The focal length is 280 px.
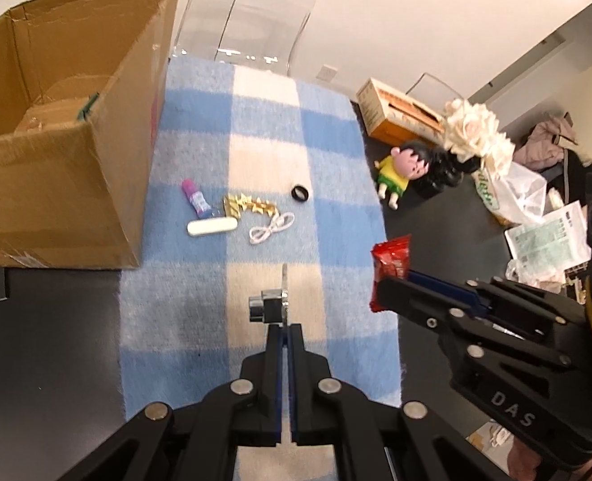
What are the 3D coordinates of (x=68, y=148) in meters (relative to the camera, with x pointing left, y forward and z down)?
(0.108, 0.093, -0.047)

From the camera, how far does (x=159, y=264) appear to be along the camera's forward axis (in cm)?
29.3

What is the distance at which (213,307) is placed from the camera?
30.5cm

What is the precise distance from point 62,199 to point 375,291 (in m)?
0.200

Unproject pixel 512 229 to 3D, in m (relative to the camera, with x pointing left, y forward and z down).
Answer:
(-0.740, 0.727, -0.055)

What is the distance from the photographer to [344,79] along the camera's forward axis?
1.297 m

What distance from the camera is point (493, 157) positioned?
1.215ft

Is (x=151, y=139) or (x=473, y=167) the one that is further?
(x=473, y=167)

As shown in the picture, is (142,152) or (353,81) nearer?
(142,152)

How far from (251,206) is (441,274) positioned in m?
0.395

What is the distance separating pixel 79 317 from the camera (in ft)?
0.763

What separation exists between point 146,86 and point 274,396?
0.254 metres

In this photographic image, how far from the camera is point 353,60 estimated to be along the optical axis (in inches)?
46.14

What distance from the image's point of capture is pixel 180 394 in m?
0.253

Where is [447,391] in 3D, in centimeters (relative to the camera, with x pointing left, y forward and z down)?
(-30.0, 41.5, 28.4)

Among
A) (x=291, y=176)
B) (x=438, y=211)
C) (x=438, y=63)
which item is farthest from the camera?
(x=438, y=63)

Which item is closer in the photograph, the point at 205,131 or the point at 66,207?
the point at 66,207

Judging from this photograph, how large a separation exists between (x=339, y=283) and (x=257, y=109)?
1.056 feet

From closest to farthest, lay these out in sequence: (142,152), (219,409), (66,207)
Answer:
(219,409), (66,207), (142,152)

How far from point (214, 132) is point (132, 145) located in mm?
219

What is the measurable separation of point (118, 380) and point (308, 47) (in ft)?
4.627

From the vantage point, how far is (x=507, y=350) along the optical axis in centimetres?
8.2

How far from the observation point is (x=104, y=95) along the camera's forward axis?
97 mm
